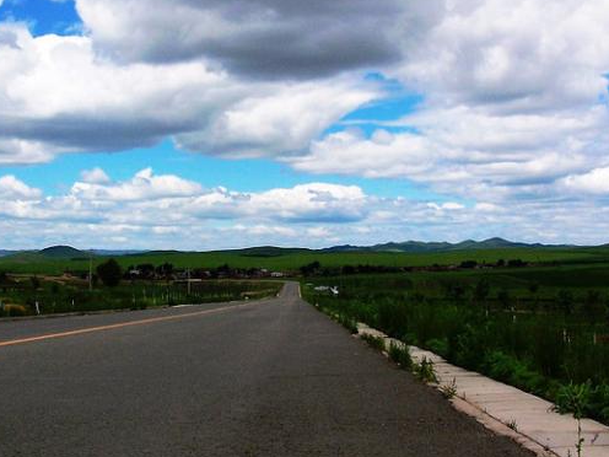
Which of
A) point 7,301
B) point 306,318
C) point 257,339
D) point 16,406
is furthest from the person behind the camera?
point 7,301

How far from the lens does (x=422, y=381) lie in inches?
523

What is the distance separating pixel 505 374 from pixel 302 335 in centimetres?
1263

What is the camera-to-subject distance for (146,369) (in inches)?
573

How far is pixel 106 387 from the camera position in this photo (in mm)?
11861

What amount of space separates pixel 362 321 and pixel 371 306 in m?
6.38

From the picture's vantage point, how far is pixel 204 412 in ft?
32.3

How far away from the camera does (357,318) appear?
117ft

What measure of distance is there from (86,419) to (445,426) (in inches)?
155

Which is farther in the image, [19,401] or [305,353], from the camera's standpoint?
[305,353]

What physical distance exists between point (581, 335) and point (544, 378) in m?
3.85

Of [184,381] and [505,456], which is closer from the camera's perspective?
[505,456]

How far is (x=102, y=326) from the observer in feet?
96.2

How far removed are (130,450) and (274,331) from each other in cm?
2065

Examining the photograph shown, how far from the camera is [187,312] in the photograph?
159 feet

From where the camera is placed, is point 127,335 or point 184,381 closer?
point 184,381

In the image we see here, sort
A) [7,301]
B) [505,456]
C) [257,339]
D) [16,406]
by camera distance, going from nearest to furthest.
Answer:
[505,456], [16,406], [257,339], [7,301]

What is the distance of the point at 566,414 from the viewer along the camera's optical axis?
966cm

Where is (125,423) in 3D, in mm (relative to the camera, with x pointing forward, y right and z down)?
(8940, -1936, 2109)

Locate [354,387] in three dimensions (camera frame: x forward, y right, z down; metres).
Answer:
(12.51, 0.73, 2.37)

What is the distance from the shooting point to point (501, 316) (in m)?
22.5

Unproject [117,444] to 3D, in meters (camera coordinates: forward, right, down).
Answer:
(7.75, -1.76, 2.02)

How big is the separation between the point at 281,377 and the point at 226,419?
443cm
